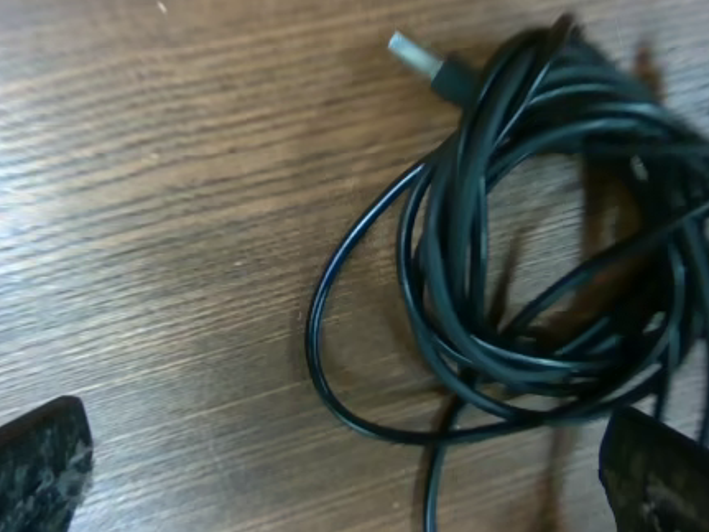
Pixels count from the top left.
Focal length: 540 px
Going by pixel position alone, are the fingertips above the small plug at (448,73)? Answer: No.
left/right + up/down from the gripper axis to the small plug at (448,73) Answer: Move 2.3 centimetres right and 5.2 centimetres up.
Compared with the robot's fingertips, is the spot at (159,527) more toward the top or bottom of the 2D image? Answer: The spot at (159,527) is nearer the bottom of the 2D image than the robot's fingertips.
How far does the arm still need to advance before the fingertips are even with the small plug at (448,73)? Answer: About 6.0 centimetres.
